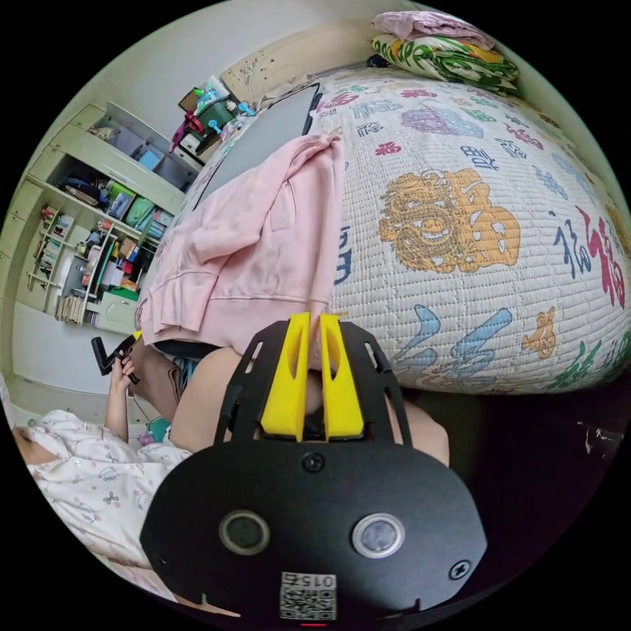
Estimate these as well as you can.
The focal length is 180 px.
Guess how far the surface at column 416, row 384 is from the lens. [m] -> ~0.345 m
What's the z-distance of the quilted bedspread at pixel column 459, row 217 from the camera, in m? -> ~0.255 m
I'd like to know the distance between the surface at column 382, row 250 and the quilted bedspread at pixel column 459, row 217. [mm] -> ~171 mm
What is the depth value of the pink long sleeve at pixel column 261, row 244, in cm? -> ~41.6 cm
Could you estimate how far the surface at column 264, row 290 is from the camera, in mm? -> ~388 mm
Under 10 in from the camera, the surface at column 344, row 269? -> no
